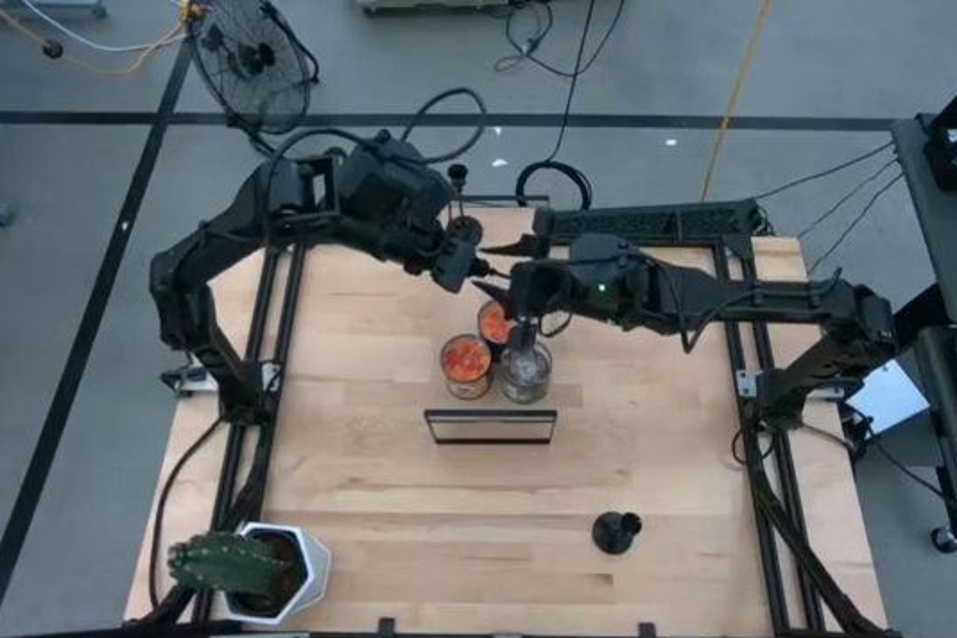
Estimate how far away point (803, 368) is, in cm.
81.3
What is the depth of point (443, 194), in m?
0.630
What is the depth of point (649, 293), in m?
0.632
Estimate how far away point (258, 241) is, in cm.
56.0
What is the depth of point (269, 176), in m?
0.541
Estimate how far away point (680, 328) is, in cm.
64.8
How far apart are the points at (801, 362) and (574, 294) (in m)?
0.389
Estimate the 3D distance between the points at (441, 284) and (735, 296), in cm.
33.1
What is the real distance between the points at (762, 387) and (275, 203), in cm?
77.3
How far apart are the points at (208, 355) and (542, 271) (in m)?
0.476
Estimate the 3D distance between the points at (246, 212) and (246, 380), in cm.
43.1
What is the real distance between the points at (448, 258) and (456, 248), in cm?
1.4
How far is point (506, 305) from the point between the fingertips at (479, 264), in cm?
6.7
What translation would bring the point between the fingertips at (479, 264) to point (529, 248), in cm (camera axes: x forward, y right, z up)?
-3.1, 6.2, 1.6
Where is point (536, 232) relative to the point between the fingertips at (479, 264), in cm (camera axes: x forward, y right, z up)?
-4.5, 7.0, 3.4
